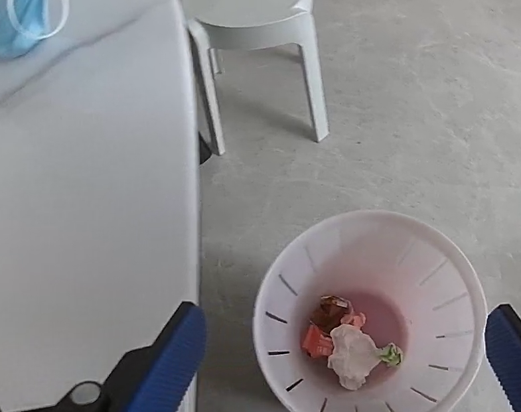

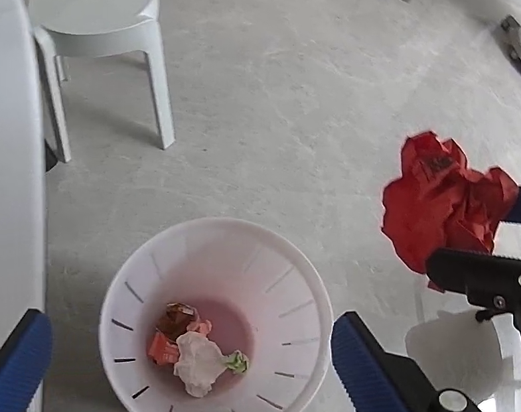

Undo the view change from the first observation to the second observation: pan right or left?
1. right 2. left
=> 2
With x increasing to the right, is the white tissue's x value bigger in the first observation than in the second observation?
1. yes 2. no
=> 1
